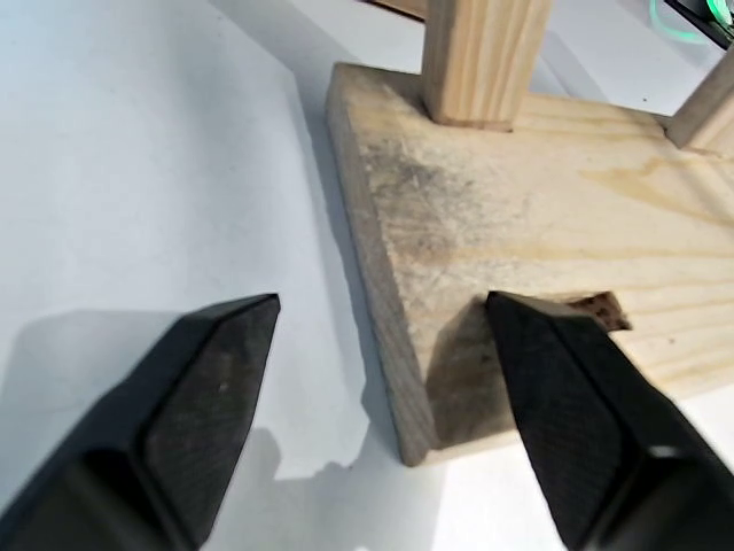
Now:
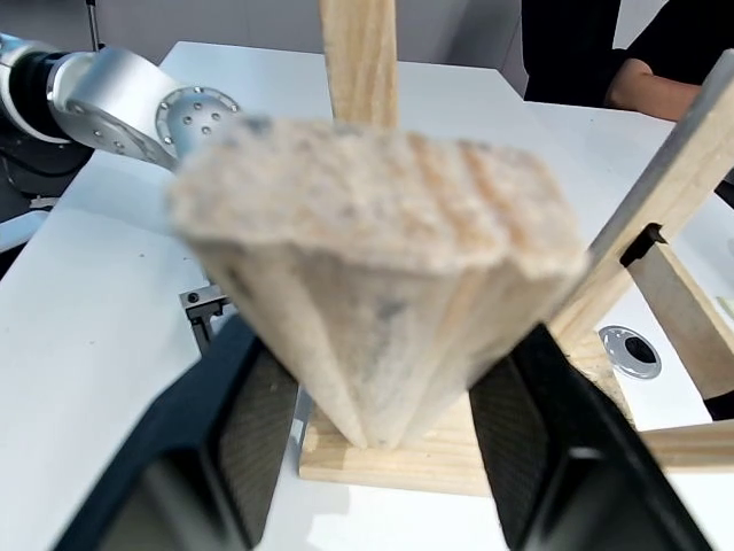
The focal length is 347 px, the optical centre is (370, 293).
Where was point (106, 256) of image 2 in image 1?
out of view
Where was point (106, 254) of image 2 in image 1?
out of view
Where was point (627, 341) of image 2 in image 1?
out of view
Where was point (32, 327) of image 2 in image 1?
out of view
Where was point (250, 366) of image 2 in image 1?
on the gripper
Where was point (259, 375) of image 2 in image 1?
on the gripper
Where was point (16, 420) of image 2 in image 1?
out of view
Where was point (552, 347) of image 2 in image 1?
on the gripper
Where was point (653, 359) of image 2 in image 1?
out of view
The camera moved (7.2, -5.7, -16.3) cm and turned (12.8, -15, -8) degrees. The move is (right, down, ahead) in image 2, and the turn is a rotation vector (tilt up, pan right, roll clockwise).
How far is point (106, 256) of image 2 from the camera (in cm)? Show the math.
Match in image 1: out of view, so can't triangulate
Estimated depth ≈ 31.7 cm
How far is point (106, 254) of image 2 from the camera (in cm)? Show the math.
Match in image 1: out of view, so can't triangulate
Estimated depth ≈ 31.9 cm
